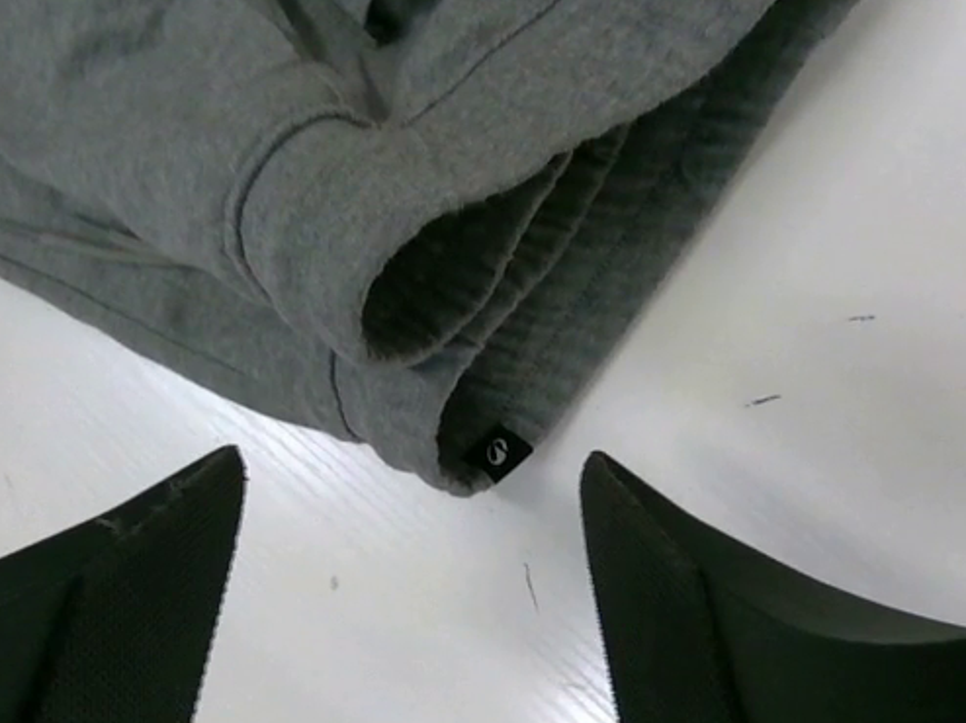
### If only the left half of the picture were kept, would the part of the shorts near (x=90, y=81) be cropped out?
No.

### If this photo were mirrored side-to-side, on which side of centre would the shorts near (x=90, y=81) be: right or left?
Right.

